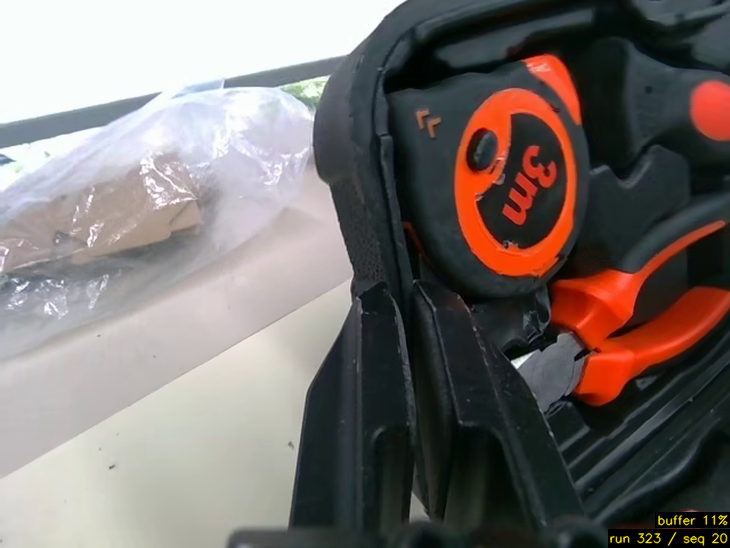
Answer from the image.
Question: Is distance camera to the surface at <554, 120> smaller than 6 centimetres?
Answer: no

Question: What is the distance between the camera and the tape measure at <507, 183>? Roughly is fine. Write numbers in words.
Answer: eleven centimetres

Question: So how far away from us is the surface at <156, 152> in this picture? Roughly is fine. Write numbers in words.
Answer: twenty-seven centimetres

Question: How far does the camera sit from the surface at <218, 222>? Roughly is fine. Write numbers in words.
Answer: thirty-one centimetres

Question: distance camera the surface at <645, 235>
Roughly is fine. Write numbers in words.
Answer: fourteen centimetres

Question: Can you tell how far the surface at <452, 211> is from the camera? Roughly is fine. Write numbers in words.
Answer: ten centimetres

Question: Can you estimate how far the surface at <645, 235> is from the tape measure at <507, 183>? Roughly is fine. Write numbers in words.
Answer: six centimetres

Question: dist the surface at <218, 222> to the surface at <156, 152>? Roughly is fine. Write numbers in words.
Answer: six centimetres

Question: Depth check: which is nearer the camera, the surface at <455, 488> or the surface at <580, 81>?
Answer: the surface at <455, 488>

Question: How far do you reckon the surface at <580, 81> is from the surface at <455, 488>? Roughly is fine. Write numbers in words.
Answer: twelve centimetres

